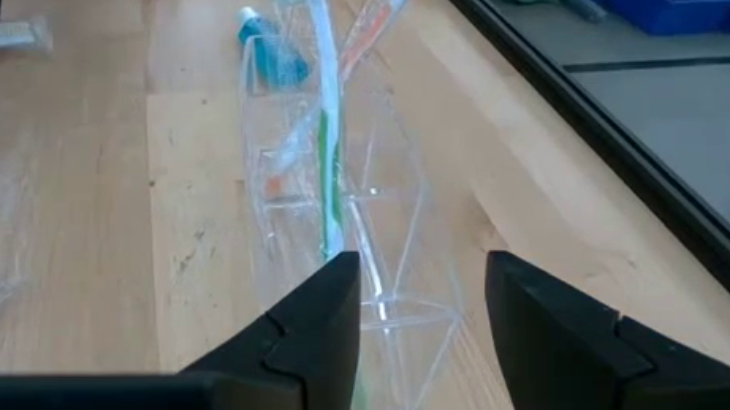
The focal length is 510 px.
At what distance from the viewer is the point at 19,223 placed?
26.1cm

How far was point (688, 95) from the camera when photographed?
88.00 inches

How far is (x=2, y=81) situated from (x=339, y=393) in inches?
14.57

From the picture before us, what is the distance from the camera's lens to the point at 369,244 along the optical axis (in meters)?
0.28

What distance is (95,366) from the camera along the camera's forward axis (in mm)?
215

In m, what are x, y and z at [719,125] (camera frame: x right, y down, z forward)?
(1.480, -0.330, 2.079)

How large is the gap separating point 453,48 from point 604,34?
2.55 meters

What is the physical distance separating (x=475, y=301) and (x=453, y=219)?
2.24 inches

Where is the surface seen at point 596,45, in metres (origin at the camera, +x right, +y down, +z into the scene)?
(1.154, -0.798, 2.492)

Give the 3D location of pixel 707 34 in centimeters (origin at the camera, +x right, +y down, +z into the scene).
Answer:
(191.1, -95.5, 276.3)

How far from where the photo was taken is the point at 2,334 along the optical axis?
219 mm

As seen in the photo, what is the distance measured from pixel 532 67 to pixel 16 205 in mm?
378

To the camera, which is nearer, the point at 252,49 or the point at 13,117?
the point at 13,117

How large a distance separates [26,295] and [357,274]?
0.21 meters

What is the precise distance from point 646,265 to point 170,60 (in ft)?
1.16

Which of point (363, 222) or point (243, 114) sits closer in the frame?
point (363, 222)

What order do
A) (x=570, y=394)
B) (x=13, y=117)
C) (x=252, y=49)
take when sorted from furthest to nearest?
1. (x=252, y=49)
2. (x=13, y=117)
3. (x=570, y=394)

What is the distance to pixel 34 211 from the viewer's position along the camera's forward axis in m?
0.27

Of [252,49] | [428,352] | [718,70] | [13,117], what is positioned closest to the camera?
[428,352]

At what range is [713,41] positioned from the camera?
8.851 feet

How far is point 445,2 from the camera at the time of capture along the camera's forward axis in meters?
0.52

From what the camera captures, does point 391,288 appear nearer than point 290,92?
Yes

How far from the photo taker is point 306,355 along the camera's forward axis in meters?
0.06
